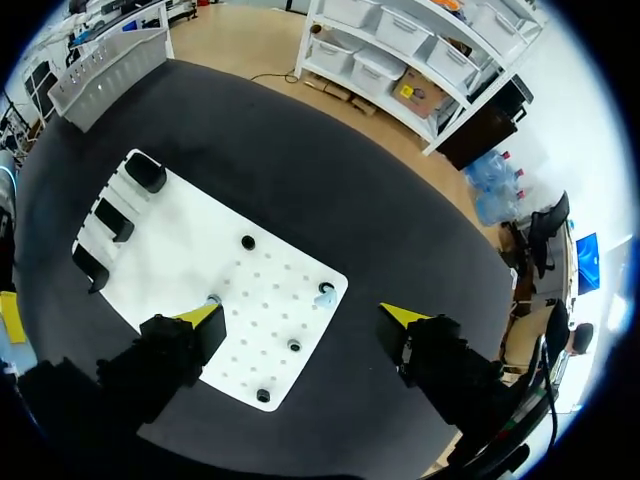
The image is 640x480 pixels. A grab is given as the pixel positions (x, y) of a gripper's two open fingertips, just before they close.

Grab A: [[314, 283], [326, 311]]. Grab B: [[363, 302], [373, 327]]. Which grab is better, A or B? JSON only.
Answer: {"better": "A", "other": "misses"}

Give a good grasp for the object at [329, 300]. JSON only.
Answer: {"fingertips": [[310, 281], [329, 314]]}

